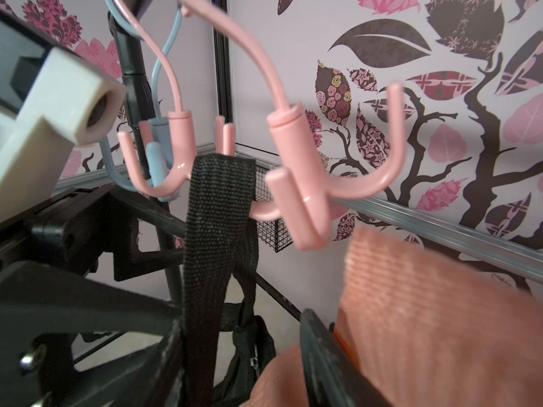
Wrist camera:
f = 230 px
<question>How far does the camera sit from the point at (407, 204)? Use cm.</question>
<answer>46.2 cm</answer>
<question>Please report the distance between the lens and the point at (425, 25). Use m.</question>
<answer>0.358 m</answer>
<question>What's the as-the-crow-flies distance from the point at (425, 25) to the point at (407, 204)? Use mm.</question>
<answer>268 mm</answer>
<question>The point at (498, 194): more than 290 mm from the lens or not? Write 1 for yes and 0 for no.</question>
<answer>1</answer>
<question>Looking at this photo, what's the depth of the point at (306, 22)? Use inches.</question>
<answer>18.5 in</answer>
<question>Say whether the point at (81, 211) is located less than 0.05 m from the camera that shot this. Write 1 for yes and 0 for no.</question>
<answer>0</answer>
